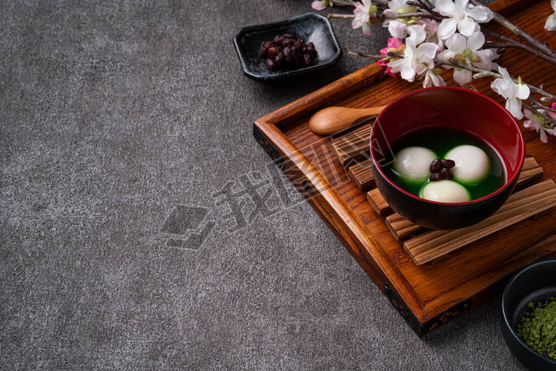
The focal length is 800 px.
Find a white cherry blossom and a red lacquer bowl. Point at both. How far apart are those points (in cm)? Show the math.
White cherry blossom: at (417, 57), depth ≈ 61.1 cm
Red lacquer bowl: at (456, 118), depth ≈ 60.4 cm
Gap in the image plane ≈ 5.5 cm
Depth gap = 61.1 - 60.4 = 0.7 cm
Straight-line distance = √(gap in the image plane² + depth gap²) = √(5.5² + 0.7²) = 5.5 cm
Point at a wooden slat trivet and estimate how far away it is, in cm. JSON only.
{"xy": [411, 227], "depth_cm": 59.4}
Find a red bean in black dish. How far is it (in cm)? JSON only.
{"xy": [287, 47], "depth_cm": 74.4}
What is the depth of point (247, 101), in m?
0.751
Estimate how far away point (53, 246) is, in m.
0.689
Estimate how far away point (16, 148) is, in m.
0.739
